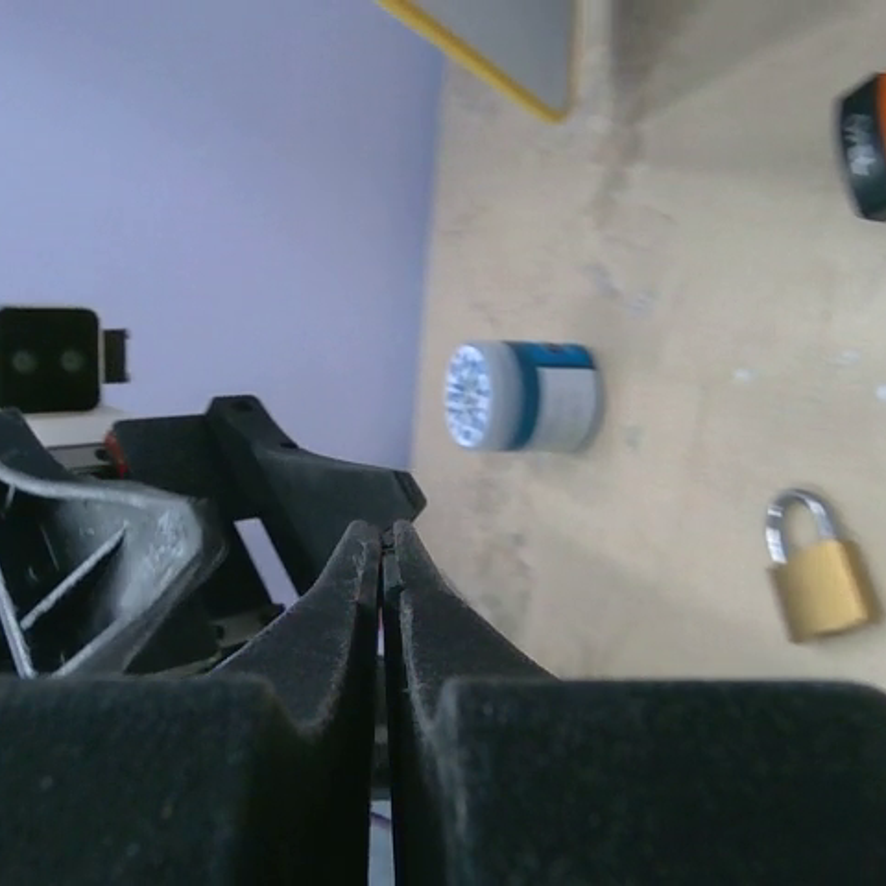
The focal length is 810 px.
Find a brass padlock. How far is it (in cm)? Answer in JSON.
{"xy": [827, 604], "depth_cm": 29.4}
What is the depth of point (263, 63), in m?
0.669
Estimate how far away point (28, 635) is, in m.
0.229
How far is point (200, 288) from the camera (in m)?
0.702
